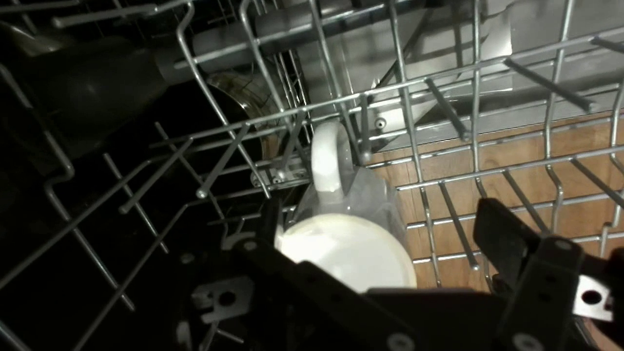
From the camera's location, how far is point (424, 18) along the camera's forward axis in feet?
0.791

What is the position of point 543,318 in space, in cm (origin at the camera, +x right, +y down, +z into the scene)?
(4.9, 3.0, 7.6)

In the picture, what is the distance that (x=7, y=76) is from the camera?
165mm

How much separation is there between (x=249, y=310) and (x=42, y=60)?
17.2 cm

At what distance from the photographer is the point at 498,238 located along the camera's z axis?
0.142 meters

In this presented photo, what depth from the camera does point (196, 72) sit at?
0.220 m

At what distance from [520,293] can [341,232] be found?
0.100m

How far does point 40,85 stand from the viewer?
176 millimetres

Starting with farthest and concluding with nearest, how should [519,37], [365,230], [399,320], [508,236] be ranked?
[519,37]
[365,230]
[508,236]
[399,320]

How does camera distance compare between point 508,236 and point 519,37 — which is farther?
point 519,37

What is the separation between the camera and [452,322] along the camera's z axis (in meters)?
0.086

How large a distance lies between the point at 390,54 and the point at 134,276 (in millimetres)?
546

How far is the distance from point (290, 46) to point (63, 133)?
133 mm

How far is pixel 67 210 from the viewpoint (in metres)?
0.209

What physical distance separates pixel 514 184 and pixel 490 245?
4.67 inches

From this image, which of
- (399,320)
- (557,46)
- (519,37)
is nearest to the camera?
(399,320)

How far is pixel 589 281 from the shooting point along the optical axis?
11.1 centimetres

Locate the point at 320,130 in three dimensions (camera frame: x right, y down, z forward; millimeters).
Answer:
(4, -26, 202)

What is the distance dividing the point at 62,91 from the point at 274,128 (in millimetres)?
122

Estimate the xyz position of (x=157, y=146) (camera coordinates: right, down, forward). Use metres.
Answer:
(-0.113, -0.022, 0.259)

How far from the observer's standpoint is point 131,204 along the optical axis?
0.183 m

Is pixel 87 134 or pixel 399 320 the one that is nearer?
pixel 399 320

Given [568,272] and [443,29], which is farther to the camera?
[443,29]
